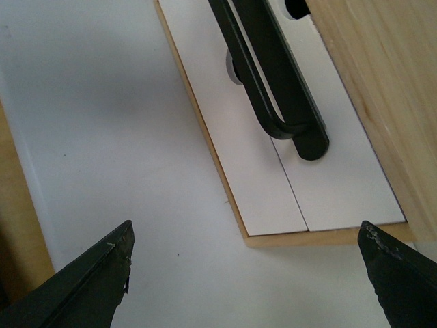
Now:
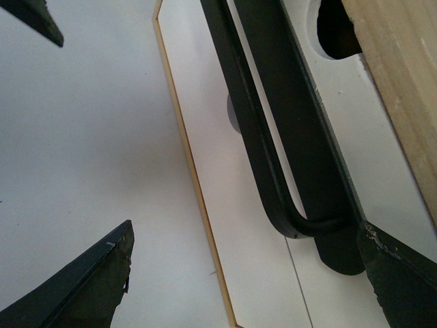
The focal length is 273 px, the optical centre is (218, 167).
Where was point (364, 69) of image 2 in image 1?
[313, 24]
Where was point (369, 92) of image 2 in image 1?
[317, 38]
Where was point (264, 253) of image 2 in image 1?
[263, 169]
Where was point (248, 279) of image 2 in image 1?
[253, 195]
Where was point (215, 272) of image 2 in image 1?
[228, 201]
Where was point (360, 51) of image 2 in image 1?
[309, 12]
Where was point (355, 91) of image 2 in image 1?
[309, 39]
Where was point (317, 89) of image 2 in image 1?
[286, 41]
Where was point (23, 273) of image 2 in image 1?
[88, 205]
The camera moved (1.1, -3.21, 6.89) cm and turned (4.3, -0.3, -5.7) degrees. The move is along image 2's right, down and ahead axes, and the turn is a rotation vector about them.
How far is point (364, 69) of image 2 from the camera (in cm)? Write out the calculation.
Same point in image 1: (313, 24)
Lens distortion: small
Corrected for the turn = (313, 24) rotated by (-4.3, 0.3, 5.7) degrees = (324, 59)
Parallax in x = 324 - 364 = -40 px
Pixels from centre = 324 - 218 = 106 px
Depth = (focal length * move right - pixels from centre * move ahead) / parallax = (273 * 1.1 - 106 * 6.89) / (-40) = (300.3 - 730.34) / (-40) = -430.04 / (-40) = 10.8 cm
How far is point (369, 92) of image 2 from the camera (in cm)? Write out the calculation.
Same point in image 1: (317, 38)
Lens distortion: small
Corrected for the turn = (317, 38) rotated by (-4.3, 0.3, 5.7) degrees = (327, 72)
Parallax in x = 327 - 369 = -42 px
Pixels from centre = 327 - 218 = 109 px
Depth = (focal length * move right - pixels from centre * move ahead) / parallax = (273 * 1.1 - 109 * 6.89) / (-42) = (300.3 - 751.01) / (-42) = -450.71 / (-42) = 10.7 cm
